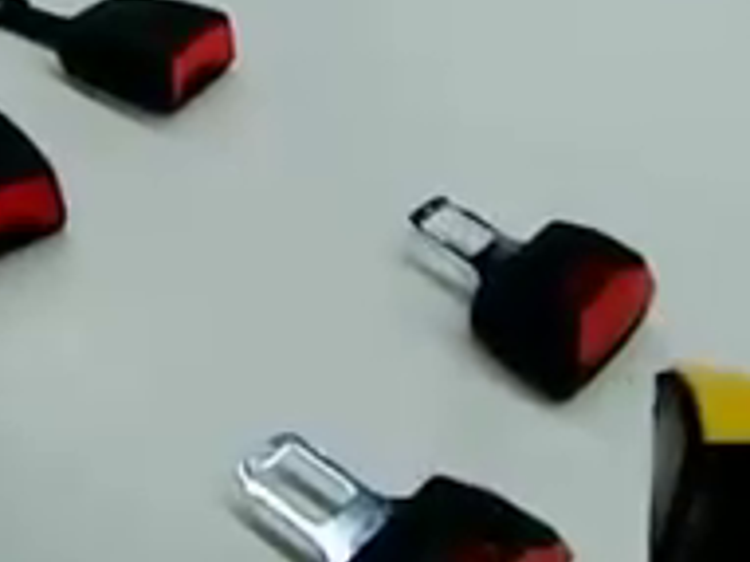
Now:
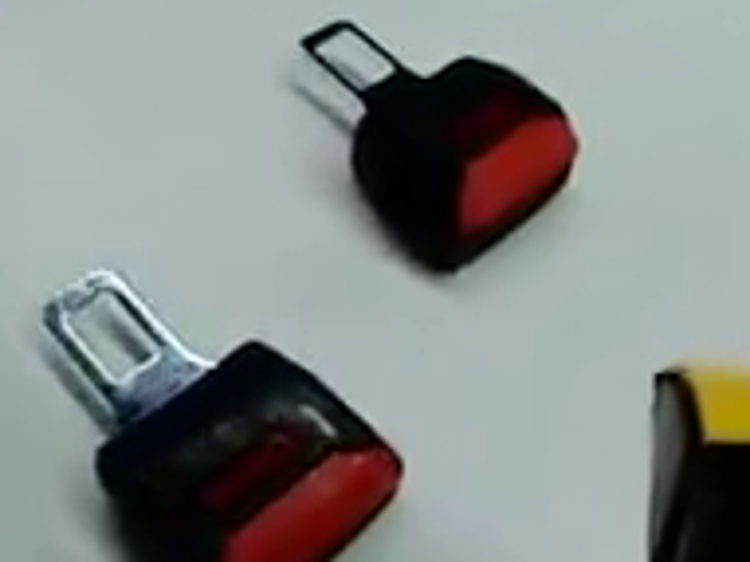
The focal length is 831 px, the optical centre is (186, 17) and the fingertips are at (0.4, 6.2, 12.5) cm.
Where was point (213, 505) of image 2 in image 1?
out of view
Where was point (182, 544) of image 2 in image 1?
out of view
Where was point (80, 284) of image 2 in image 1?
[264, 446]
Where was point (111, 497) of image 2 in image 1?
out of view
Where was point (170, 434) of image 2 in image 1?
[389, 560]
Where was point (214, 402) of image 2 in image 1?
[420, 530]
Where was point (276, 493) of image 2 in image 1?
out of view
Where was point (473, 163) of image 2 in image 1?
[583, 313]
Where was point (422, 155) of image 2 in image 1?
[540, 308]
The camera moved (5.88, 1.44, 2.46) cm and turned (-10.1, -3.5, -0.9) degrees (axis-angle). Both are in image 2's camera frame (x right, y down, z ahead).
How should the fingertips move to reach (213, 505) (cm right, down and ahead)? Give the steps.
Match in image 1: out of view, so can't triangulate
Estimated depth ≈ 13.4 cm
Right of the camera ≈ 0.5 cm
Down from the camera ≈ 9.0 cm
Offset = (right, down, depth) - fingertips = (0.5, 9.0, 13.4) - (0.4, 6.2, 12.5) = (0.1, 2.8, 0.9) cm
Would closing now pinch that exact spot? no
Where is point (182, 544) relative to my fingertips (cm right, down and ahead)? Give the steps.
Match in image 1: out of view, so can't triangulate
Estimated depth ≈ 13.2 cm
Right of the camera ≈ -0.1 cm
Down from the camera ≈ 9.8 cm
Offset = (right, down, depth) - fingertips = (-0.1, 9.8, 13.2) - (0.4, 6.2, 12.5) = (-0.5, 3.6, 0.7) cm
Would closing now pinch that exact spot? no
